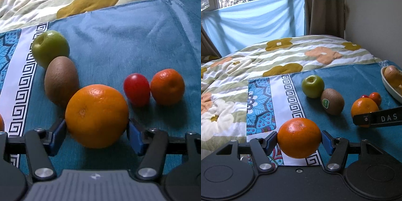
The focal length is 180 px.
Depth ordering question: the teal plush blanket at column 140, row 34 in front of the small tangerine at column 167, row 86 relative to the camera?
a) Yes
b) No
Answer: b
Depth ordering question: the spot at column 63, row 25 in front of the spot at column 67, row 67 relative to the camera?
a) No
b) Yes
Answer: a
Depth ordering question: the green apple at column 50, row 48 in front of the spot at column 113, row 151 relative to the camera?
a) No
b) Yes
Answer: a
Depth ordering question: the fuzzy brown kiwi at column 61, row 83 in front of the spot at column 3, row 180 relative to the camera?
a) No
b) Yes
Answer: a
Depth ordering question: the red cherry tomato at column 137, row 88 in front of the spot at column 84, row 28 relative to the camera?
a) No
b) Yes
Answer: b
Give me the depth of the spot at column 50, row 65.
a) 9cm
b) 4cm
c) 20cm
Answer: c
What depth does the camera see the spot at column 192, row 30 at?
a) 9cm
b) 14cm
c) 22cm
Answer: c
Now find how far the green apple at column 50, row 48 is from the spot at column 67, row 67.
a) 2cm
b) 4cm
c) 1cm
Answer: b
